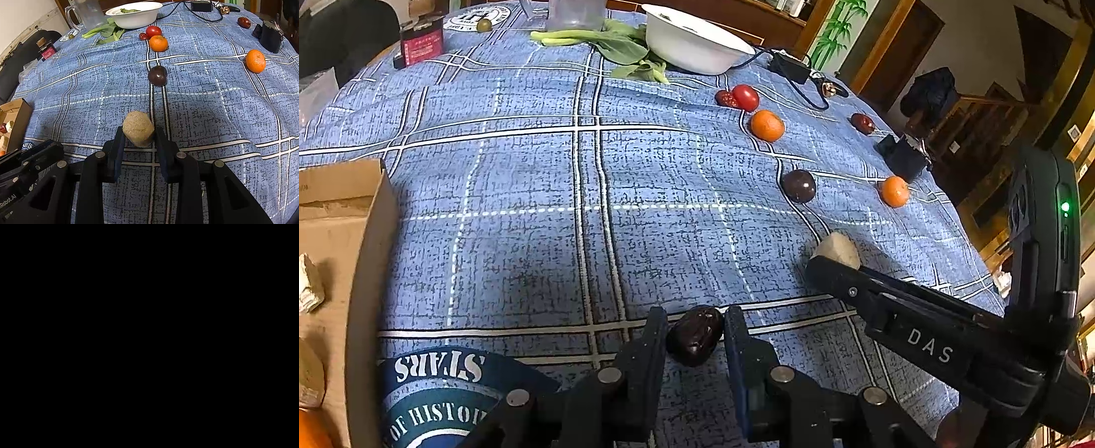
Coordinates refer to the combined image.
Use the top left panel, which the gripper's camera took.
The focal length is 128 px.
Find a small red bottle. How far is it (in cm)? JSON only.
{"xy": [47, 51], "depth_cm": 35.2}
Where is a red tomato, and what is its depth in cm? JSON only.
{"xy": [153, 31], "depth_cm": 23.0}
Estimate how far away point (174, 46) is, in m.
0.21
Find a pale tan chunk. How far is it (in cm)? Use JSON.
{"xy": [138, 128], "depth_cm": 10.4}
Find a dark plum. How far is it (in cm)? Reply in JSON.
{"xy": [157, 75], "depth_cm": 15.7}
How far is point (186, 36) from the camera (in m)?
0.22
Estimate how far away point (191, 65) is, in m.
0.17
